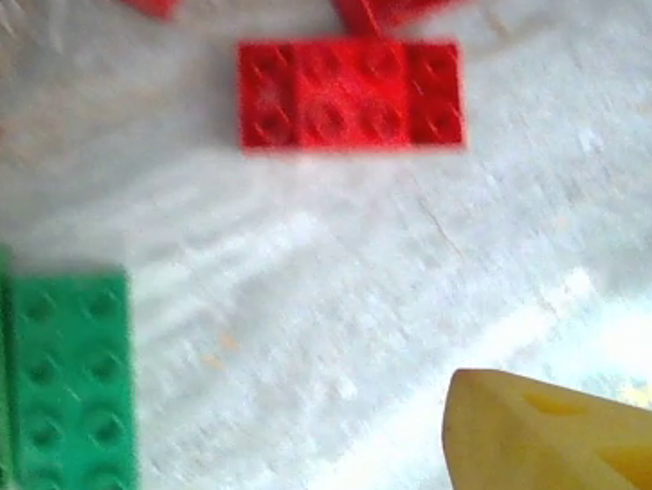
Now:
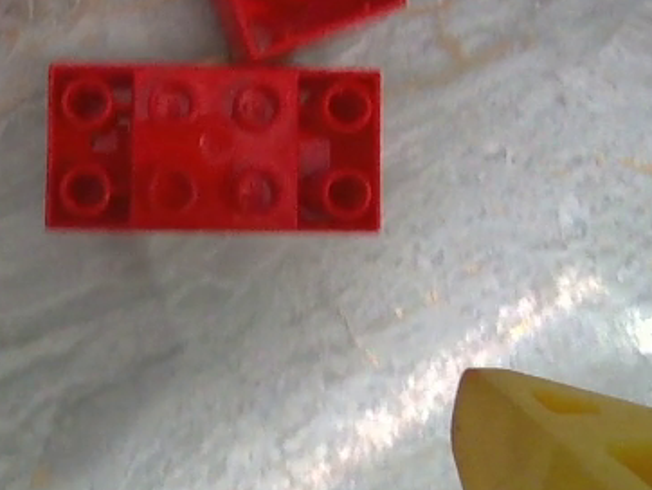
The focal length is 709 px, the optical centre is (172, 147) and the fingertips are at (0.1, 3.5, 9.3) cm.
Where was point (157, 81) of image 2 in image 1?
[312, 51]
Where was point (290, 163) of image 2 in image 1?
[406, 102]
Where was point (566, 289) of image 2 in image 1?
[591, 195]
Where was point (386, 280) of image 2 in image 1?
[463, 190]
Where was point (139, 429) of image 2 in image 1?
[295, 302]
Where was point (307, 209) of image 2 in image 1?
[418, 132]
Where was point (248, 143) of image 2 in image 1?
[377, 90]
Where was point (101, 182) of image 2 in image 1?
[282, 118]
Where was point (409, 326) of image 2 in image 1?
[482, 224]
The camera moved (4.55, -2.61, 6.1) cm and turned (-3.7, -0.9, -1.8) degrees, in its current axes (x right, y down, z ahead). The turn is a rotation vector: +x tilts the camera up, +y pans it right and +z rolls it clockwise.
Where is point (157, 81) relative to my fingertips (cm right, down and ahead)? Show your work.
Match in image 1: (312, 51)
Lens distortion: small
Without the rotation = (312, 51) rotated by (3.7, 0.9, 1.8) degrees = (329, 8)
Shift in x = 329 - 157 = 172 px
Pixels from centre = 329 - 172 = 157 px
Depth = (focal length · move right - pixels from centre · move ahead) / shift = (709 · 4.55 - 157 · 6.1) / 172 = (3225.95 - 957.7) / 172 = 2268.25 / 172 = 13.2 cm
Right of the camera = (x - centre x) · depth / focal length = (157 - 172) · 13.2 / 709 = -0.3 cm
Down from the camera = (y - centre y) · depth / focal length = (81 - 147) · 13.2 / 709 = -1.2 cm
From the fingertips = (right, down, depth) - fingertips = (-0.3, -1.2, 13.2) - (0.1, 3.5, 9.3) = (-0.4, -4.7, 3.9) cm
If I closed now, would that point be between the fingertips? no
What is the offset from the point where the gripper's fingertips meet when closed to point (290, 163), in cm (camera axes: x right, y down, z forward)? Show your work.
Match in image 1: (406, 102)
Lens distortion: small
Without the rotation = (406, 102) rotated by (3.7, 0.9, 1.8) degrees = (422, 63)
Shift in x = 422 - 290 = 132 px
Pixels from centre = 422 - 172 = 250 px
Depth = (focal length · move right - pixels from centre · move ahead) / shift = (709 · 4.55 - 250 · 6.1) / 132 = (3225.95 - 1525) / 132 = 1700.95 / 132 = 12.9 cm
Right of the camera = (x - centre x) · depth / focal length = (290 - 172) · 12.9 / 709 = 2.1 cm
Down from the camera = (y - centre y) · depth / focal length = (163 - 147) · 12.9 / 709 = 0.3 cm
From the fingertips = (right, down, depth) - fingertips = (2.1, 0.3, 12.9) - (0.1, 3.5, 9.3) = (2.0, -3.2, 3.6) cm
If I closed now, would that point be between the fingertips? no
